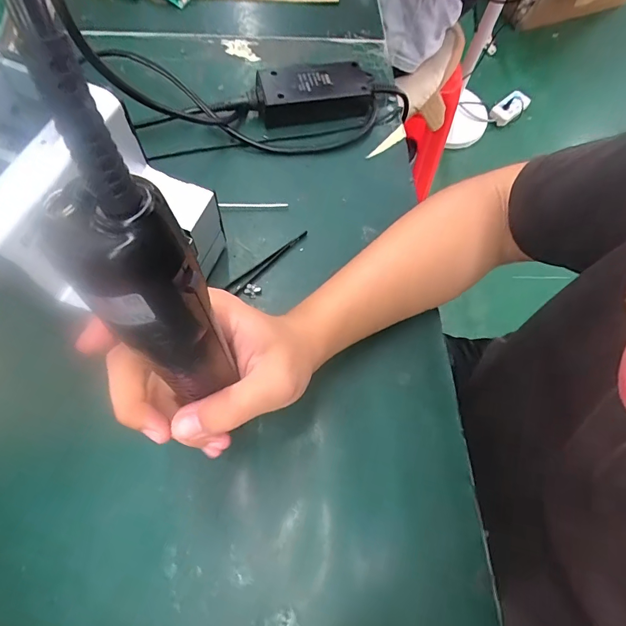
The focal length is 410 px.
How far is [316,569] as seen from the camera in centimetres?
29.7

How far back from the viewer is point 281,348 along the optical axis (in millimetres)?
237

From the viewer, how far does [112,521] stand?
0.292m

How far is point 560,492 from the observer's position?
0.303m

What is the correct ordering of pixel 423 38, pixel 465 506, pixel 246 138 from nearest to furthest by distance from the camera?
pixel 465 506, pixel 246 138, pixel 423 38

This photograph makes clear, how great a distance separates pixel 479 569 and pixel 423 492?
63 mm

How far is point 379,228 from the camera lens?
0.413 metres

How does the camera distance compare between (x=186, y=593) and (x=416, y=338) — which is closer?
(x=186, y=593)

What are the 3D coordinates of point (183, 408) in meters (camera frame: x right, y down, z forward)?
(-0.065, 0.048, 0.204)

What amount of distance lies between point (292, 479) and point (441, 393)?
142mm

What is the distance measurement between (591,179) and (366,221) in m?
0.191

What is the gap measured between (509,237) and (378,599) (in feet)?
0.989

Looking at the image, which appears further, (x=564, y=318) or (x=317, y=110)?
(x=317, y=110)

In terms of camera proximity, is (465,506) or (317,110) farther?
(317,110)

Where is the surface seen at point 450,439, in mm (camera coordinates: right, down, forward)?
(112, 103, 332)

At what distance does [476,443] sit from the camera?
14.96 inches

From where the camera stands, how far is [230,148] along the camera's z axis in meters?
0.421

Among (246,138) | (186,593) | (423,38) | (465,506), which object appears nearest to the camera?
(186,593)

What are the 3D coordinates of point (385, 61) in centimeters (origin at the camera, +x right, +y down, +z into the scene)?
(8.7, -30.2, 48.9)

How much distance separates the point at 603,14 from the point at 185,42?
2.262 m

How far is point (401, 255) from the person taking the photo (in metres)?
0.318

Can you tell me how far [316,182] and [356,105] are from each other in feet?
0.342

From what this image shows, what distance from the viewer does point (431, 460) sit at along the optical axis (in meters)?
0.326
